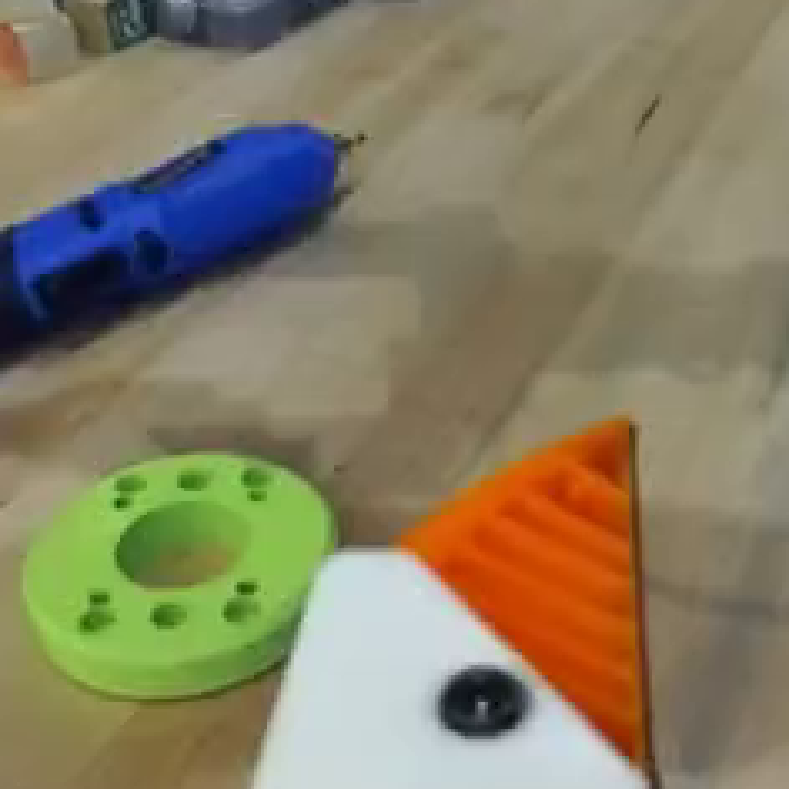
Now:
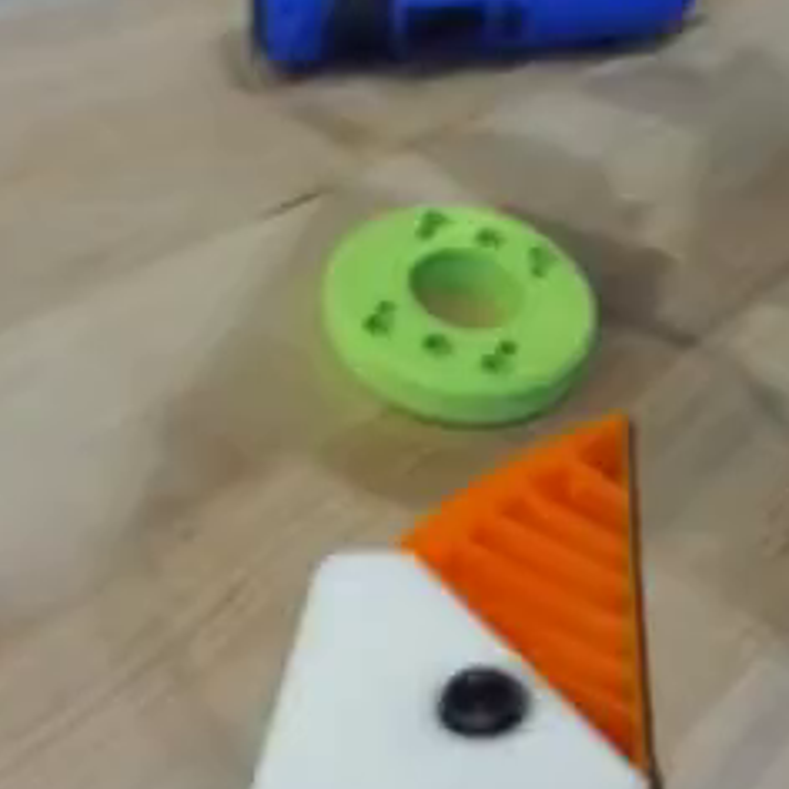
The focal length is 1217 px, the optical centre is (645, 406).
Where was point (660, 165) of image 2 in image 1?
[356, 340]
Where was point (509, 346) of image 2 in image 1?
[248, 585]
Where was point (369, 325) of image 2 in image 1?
[86, 625]
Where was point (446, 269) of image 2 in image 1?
[154, 532]
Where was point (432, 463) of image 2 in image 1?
[208, 740]
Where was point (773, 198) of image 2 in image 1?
[482, 328]
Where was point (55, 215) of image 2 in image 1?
out of view
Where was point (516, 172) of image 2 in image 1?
[208, 401]
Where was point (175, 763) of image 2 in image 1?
out of view
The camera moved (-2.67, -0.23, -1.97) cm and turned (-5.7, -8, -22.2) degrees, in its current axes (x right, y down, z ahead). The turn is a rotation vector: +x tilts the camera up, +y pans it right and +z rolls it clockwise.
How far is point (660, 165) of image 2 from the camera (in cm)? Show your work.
Same point in image 1: (356, 340)
Lens distortion: small
With the camera's turn undone = (356, 340) rotated by (5.7, 8, 22.2) degrees = (593, 151)
Parallax in x = 593 - 660 = -67 px
Pixels from centre = 593 - 645 = -52 px
Depth = (focal length * move right - pixels from centre * move ahead) / parallax = (1217 * (-2.67) - (-52) * (-1.97)) / (-67) = (-3249.39 - 102.44) / (-67) = -3351.83 / (-67) = 50.0 cm
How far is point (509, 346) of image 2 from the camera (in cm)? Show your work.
Same point in image 1: (248, 585)
Lens distortion: small
With the camera's turn undone = (248, 585) rotated by (5.7, 8, 22.2) degrees = (413, 337)
Parallax in x = 413 - 509 = -96 px
Pixels from centre = 413 - 645 = -232 px
Depth = (focal length * move right - pixels from centre * move ahead) / parallax = (1217 * (-2.67) - (-232) * (-1.97)) / (-96) = (-3249.39 - 457.04) / (-96) = -3706.43 / (-96) = 38.6 cm
